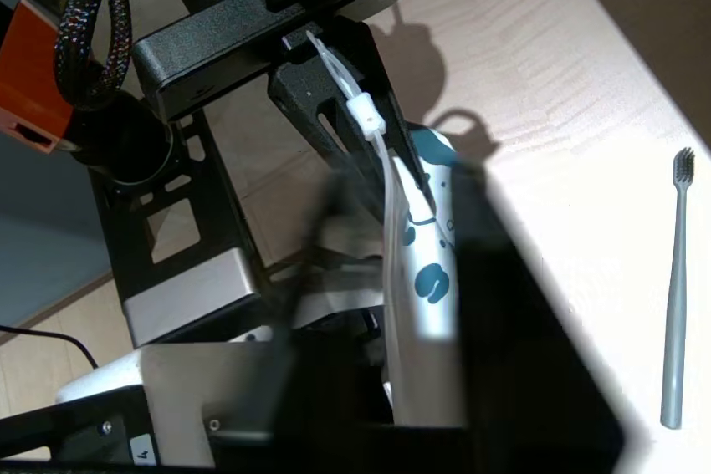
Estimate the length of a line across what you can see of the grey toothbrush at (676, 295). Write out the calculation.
Actual size ≈ 17.9 cm
Opposite edges: (670, 429), (684, 148)
Size in pixels = √((684 − 670)² + (429 − 148)²) = 281 px
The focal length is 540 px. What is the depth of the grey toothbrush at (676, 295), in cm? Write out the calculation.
Depth = focal length × actual size / size in pixels = 540 × 17.9 / 281 = 34.4 cm
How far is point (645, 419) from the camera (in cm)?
33.1
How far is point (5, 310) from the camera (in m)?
1.284
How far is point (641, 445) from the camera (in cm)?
32.7
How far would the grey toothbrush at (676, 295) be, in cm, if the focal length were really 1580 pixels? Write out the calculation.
Depth = focal length × actual size / size in pixels = 1580 × 17.9 / 281 = 100.6 cm
